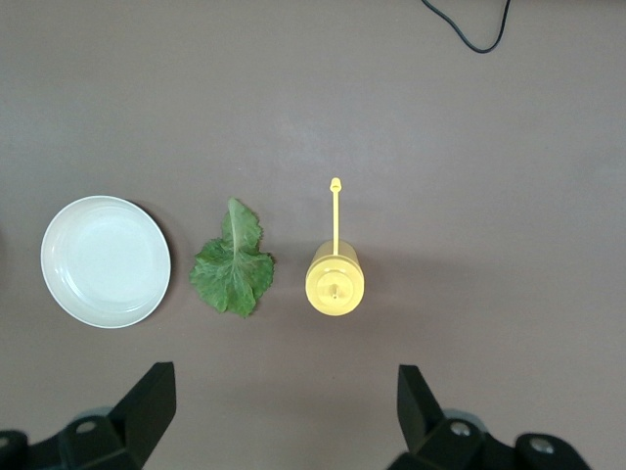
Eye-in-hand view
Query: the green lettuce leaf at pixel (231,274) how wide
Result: Around 11.2 cm across.
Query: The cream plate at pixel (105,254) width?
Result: Something like 19.6 cm.
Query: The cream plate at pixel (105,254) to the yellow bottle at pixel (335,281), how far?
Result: Roughly 38.8 cm.
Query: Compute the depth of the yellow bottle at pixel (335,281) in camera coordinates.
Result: That's 38.8 cm.
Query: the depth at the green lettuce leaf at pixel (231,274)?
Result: Looks like 55.1 cm.
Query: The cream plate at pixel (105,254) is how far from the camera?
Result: It's about 57.2 cm away.
